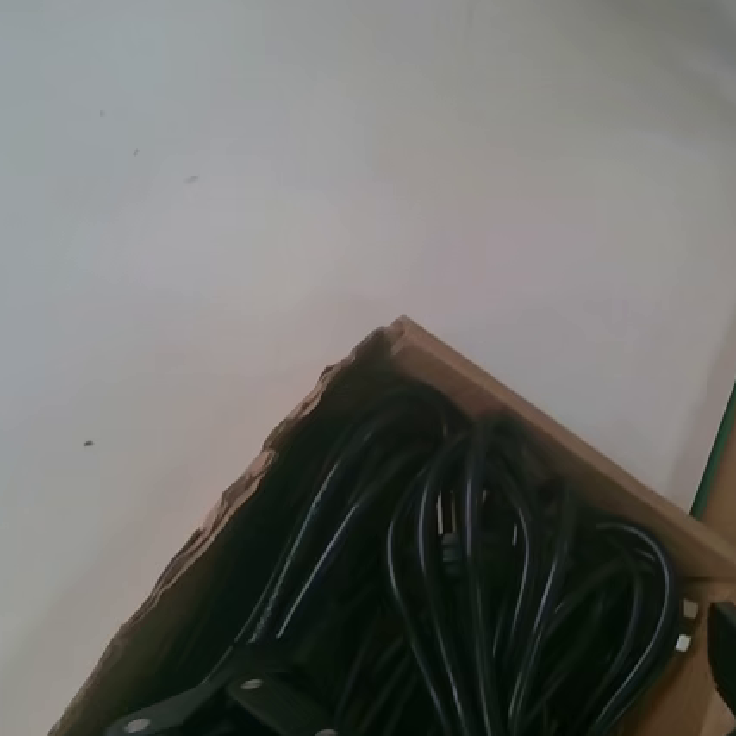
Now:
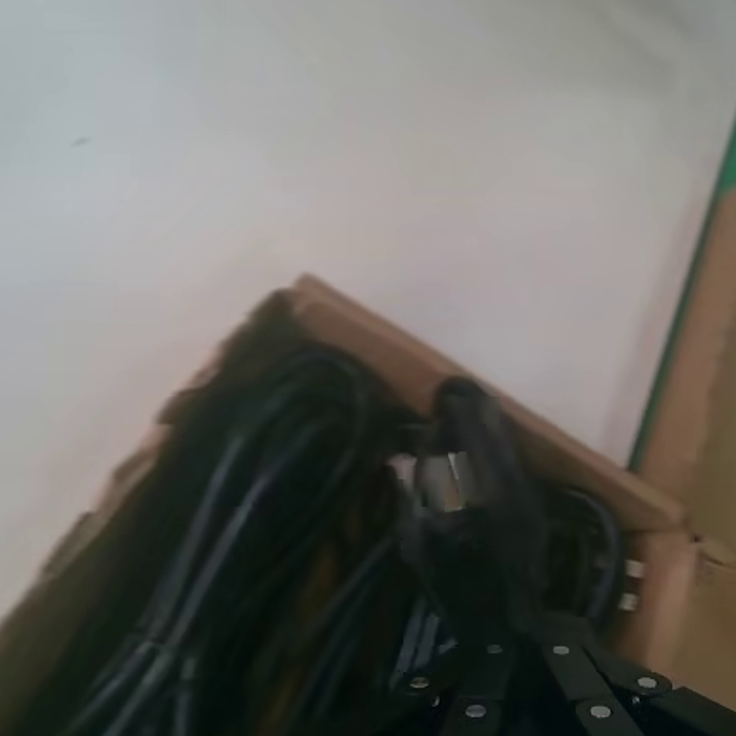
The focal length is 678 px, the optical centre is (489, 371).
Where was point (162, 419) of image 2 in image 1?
[269, 445]
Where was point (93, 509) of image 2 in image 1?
[204, 527]
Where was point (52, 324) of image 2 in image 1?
[165, 348]
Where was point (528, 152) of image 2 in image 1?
[605, 197]
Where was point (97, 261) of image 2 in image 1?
[207, 290]
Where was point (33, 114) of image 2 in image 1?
[159, 153]
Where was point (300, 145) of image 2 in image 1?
[394, 186]
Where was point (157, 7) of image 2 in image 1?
[271, 55]
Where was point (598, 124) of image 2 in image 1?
[674, 171]
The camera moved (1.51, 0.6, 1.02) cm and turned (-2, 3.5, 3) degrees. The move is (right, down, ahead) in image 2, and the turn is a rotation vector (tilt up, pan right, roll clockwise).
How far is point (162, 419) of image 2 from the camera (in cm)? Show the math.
Match in image 1: (269, 445)
Lens distortion: small
Corrected for the turn = (269, 445) rotated by (2, -3.5, -3) degrees = (227, 435)
Disparity in x = 227 - 162 = 65 px
Pixels from centre = 227 - 489 = -262 px
Depth = (focal length * move right - pixels from centre * move ahead) / disparity = (678 * 1.51 - (-262) * 1.02) / 65 = (1023.78 - (-267.24)) / 65 = 1291.02 / 65 = 19.9 cm
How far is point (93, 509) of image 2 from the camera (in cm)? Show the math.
Match in image 1: (204, 527)
Lens distortion: small
Corrected for the turn = (204, 527) rotated by (2, -3.5, -3) degrees = (165, 522)
Disparity in x = 165 - 93 = 72 px
Pixels from centre = 165 - 489 = -324 px
Depth = (focal length * move right - pixels from centre * move ahead) / disparity = (678 * 1.51 - (-324) * 1.02) / 72 = (1023.78 - (-330.48)) / 72 = 1354.26 / 72 = 18.8 cm
